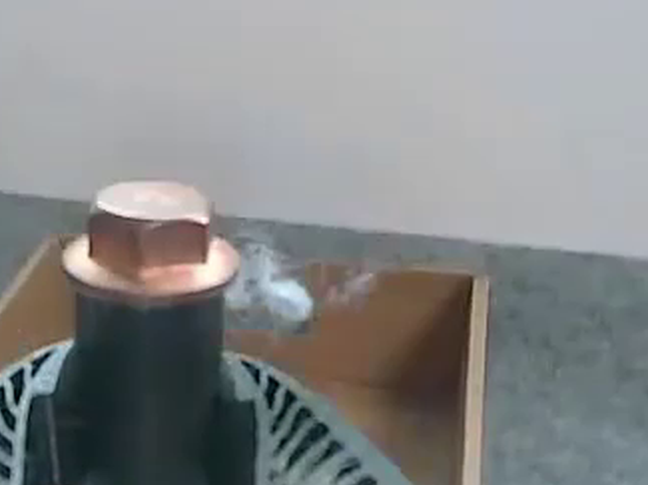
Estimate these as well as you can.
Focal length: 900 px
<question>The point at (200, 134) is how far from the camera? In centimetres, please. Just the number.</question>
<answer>50.8</answer>
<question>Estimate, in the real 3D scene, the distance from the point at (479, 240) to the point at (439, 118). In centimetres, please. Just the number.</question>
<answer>7.9</answer>
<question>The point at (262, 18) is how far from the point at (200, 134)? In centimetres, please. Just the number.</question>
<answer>8.3</answer>
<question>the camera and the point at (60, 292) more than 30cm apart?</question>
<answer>Yes.</answer>
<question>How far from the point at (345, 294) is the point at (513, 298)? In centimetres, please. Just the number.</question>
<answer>11.9</answer>
